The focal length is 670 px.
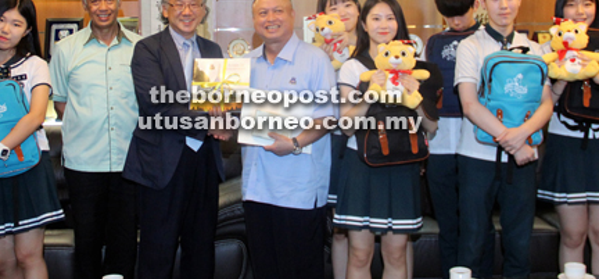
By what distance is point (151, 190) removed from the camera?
8.27 ft

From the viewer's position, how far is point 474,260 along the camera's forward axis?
260 cm

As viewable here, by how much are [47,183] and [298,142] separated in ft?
3.32

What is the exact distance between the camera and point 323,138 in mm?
2519

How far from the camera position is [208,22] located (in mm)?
5000

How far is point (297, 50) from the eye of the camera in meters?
2.50

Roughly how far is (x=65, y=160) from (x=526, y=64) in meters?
1.84

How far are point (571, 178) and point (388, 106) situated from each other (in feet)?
2.56

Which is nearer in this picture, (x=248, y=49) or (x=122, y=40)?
(x=122, y=40)

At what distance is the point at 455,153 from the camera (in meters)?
2.82

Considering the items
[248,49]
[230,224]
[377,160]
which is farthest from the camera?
[248,49]

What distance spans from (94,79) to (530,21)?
3.83 metres

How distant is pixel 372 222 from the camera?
248 cm

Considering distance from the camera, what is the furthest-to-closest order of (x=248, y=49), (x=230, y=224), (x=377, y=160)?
1. (x=248, y=49)
2. (x=230, y=224)
3. (x=377, y=160)

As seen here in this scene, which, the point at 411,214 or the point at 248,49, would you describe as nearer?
the point at 411,214

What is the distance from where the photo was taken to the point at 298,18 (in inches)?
205

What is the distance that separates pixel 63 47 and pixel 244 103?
93 centimetres

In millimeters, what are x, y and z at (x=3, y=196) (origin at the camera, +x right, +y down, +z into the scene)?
(-1128, 217, 2514)

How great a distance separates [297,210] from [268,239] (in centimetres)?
17

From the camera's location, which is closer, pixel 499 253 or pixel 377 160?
pixel 377 160

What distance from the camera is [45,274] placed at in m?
2.60

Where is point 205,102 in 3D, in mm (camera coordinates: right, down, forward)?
(-344, -138, 2433)

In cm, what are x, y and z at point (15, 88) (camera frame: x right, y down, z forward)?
(-106, -19, 246)
